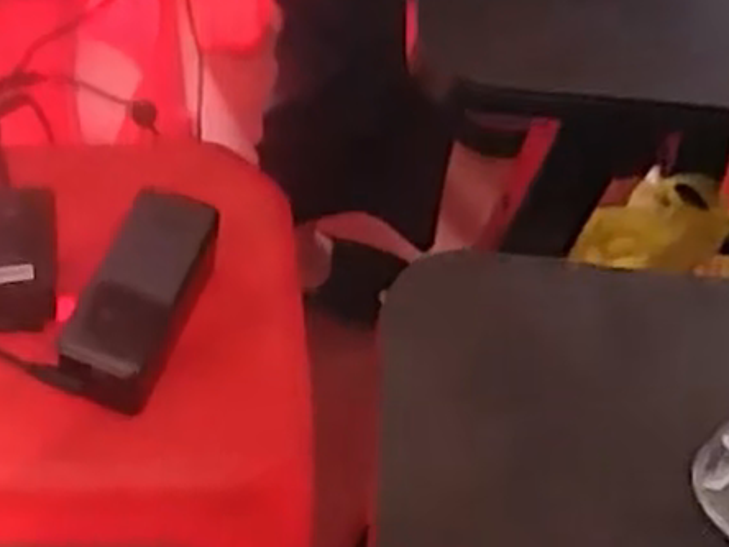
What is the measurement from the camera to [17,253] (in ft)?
2.14

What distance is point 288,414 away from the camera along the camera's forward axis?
0.71 metres

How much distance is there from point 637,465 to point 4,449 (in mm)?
388

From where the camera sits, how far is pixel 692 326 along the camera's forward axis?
16.14 inches

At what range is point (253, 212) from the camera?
0.72 m

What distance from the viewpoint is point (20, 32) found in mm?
813

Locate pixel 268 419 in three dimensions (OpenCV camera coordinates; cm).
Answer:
(-5.8, 8.8, 70.4)

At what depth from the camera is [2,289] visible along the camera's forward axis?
660 millimetres

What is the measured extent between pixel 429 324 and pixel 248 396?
310 millimetres

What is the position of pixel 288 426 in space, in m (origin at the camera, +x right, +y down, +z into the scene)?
(-0.047, 0.092, 0.709)

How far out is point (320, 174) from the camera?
1.09 metres

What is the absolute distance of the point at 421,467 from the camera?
40.1 centimetres

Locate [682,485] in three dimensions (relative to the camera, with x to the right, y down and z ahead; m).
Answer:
(0.097, 0.068, 0.392)

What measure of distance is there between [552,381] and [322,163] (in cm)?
69.4

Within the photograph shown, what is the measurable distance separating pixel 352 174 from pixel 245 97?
0.43m

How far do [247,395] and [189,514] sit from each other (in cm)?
8.1

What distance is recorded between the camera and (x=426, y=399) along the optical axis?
40.8 centimetres

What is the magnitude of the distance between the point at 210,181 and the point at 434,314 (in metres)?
0.35
